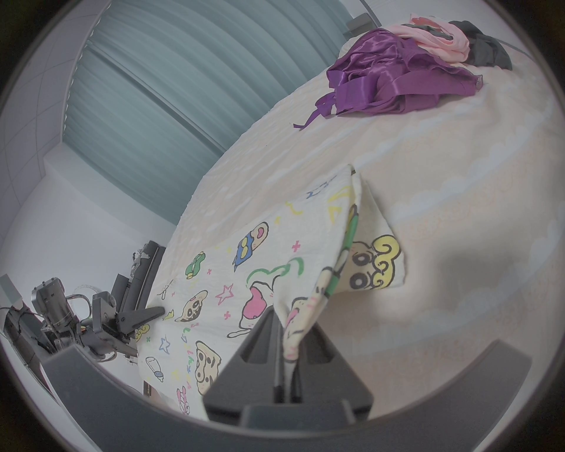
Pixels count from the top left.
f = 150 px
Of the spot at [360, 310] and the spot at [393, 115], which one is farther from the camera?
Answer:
the spot at [393, 115]
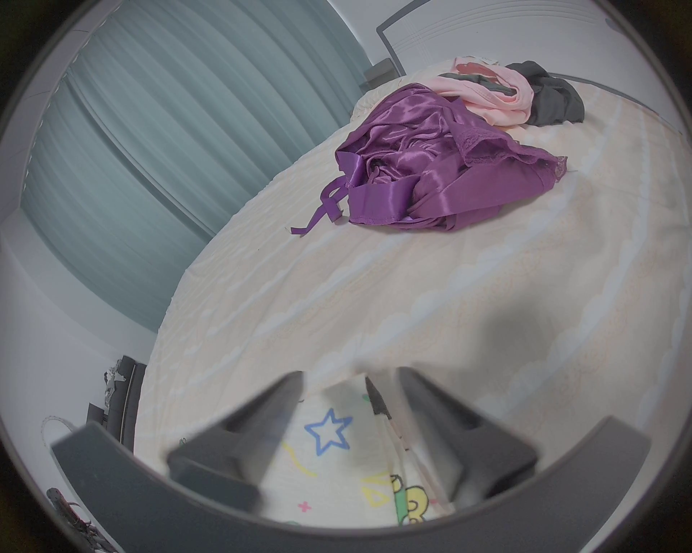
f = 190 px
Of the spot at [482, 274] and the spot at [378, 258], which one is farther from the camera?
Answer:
the spot at [378, 258]
